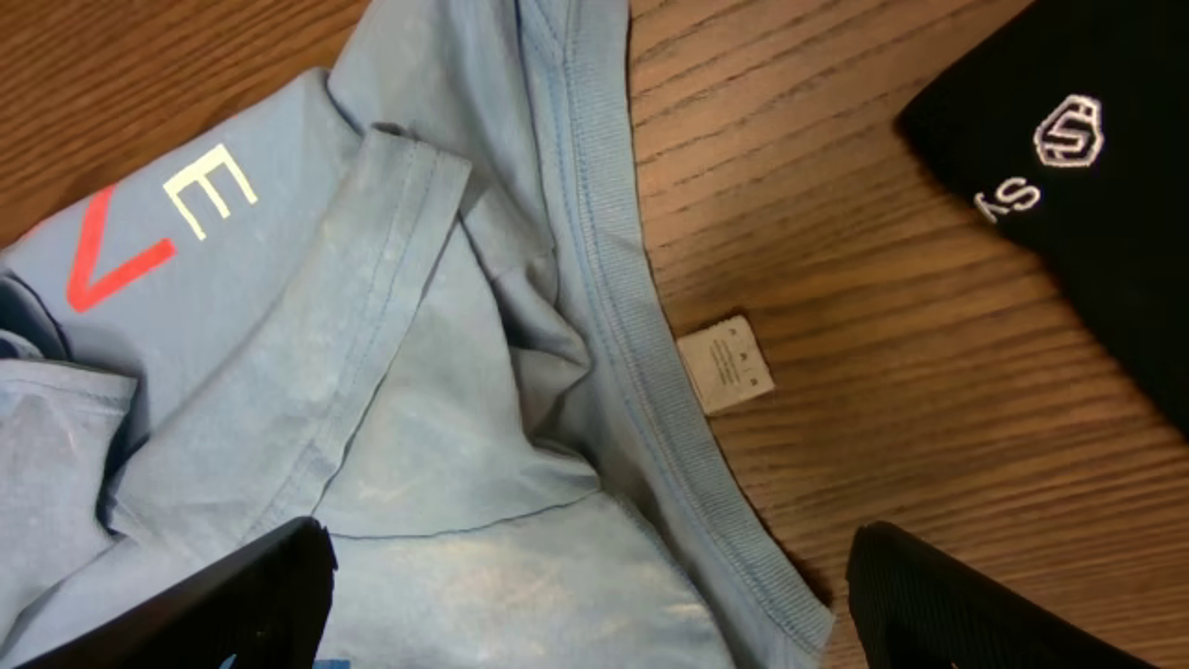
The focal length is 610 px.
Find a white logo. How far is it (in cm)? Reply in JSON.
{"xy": [1067, 138], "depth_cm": 15.0}
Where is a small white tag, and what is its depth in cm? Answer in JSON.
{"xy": [719, 350], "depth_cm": 19.6}
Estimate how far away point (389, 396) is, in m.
0.187
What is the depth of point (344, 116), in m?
0.208
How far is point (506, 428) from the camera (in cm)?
17.8
